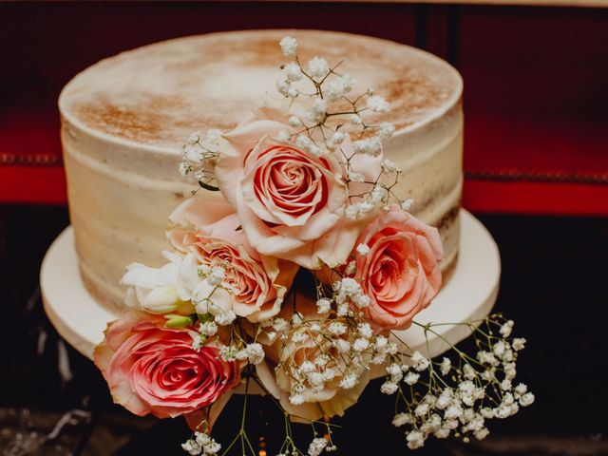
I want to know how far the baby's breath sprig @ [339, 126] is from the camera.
approximately 64.0cm
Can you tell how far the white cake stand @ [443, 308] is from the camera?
approximately 77.2cm
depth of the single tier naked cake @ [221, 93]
approximately 78.9cm
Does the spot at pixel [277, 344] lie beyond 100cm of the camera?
no
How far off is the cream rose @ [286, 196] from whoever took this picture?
approximately 62.4cm
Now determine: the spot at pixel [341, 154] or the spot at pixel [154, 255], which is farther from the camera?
the spot at pixel [154, 255]
